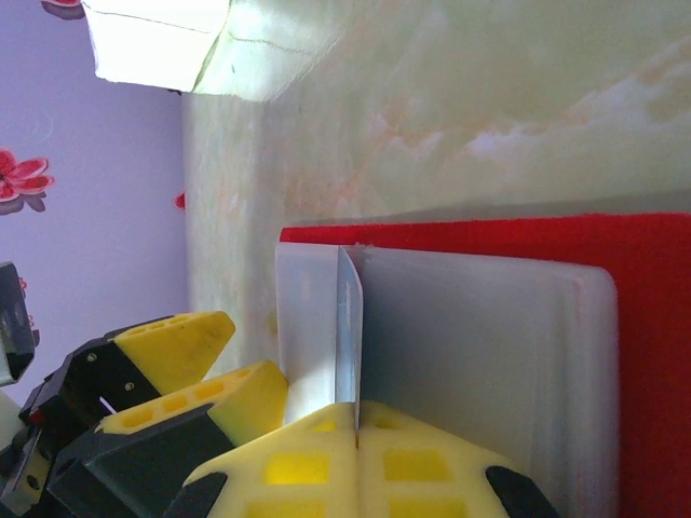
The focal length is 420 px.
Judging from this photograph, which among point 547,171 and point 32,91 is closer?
point 547,171

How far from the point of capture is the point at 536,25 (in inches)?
2.83

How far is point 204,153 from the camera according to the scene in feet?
1.287

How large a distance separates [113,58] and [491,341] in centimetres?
40.1

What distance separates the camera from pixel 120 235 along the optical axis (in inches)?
23.65

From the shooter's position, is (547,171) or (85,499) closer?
(547,171)

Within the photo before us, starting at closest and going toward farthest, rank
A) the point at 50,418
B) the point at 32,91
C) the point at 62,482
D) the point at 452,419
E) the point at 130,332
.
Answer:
the point at 452,419, the point at 62,482, the point at 50,418, the point at 130,332, the point at 32,91

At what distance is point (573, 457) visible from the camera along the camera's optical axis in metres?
0.065

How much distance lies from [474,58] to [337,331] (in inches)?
3.54

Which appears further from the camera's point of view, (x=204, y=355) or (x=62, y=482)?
(x=204, y=355)

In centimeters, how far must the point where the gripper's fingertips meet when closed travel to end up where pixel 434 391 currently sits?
2.0

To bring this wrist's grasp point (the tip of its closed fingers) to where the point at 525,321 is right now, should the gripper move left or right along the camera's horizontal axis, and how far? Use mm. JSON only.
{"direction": "right", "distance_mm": 29}

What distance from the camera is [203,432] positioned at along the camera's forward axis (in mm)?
132

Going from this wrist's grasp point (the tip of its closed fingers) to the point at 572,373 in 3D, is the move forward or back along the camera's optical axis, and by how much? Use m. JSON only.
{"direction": "back", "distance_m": 0.027}

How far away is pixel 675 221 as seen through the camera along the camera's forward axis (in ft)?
0.176

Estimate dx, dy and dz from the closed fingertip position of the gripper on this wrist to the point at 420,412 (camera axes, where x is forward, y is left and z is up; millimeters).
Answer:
(9, -16, -1)

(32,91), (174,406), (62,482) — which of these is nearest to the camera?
(62,482)

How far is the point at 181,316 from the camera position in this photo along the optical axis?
25.3 centimetres

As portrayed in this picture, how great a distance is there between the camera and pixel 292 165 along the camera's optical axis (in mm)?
182

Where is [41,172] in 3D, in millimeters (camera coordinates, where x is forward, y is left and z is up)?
(556, 410, 117)

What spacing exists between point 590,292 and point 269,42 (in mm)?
197

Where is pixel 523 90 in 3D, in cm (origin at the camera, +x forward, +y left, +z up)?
(7.5, -3.1, 3.0)

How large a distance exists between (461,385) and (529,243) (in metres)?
0.034

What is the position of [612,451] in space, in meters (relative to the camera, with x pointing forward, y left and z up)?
(0.061, -0.039, -0.028)

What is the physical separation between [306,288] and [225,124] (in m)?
0.199

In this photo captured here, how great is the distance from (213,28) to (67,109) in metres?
0.391

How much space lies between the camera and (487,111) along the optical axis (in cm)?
8.2
